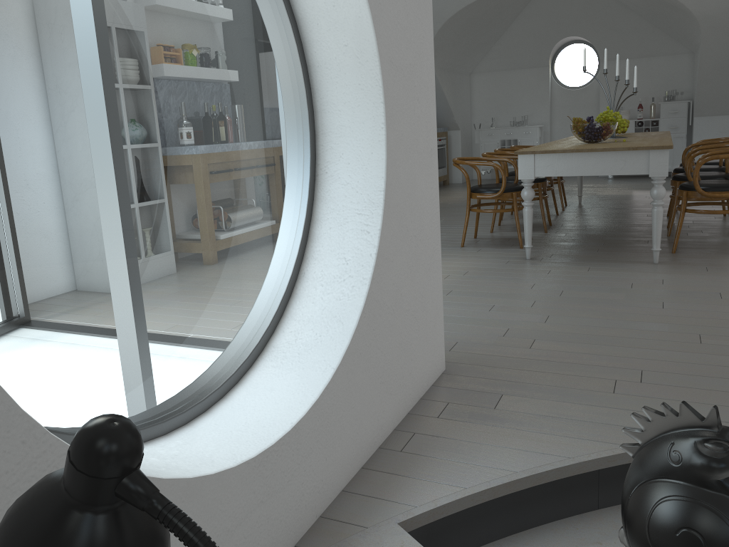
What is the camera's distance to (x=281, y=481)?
152 cm

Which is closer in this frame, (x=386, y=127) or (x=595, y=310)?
(x=386, y=127)

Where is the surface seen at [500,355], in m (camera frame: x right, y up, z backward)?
(0.60, -0.45, -2.78)

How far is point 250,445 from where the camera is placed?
1.47m

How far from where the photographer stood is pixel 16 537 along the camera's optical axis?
0.57 m

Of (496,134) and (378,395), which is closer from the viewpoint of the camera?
(378,395)

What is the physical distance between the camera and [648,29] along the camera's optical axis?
9585 mm

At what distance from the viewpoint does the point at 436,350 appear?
2.55 metres

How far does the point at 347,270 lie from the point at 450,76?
29.0 feet

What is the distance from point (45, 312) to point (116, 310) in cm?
268

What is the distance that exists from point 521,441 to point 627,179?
8958 mm

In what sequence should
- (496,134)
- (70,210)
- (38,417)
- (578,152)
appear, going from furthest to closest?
(70,210) > (38,417) > (496,134) > (578,152)

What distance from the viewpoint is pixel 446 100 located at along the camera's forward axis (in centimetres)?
1014

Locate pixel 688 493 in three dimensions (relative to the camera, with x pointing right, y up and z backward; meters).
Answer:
(0.68, -0.50, -1.33)

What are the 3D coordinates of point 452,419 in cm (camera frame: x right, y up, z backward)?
(31, -58, -221)

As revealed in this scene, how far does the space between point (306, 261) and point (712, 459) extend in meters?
1.26

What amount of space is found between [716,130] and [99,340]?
16.2 meters

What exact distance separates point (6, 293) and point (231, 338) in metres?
13.3

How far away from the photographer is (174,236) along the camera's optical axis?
117 feet

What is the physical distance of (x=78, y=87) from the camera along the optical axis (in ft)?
60.5

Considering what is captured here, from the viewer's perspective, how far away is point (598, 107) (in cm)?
1060

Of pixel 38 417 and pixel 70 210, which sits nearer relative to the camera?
pixel 38 417

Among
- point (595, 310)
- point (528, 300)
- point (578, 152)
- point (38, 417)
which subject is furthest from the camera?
point (38, 417)
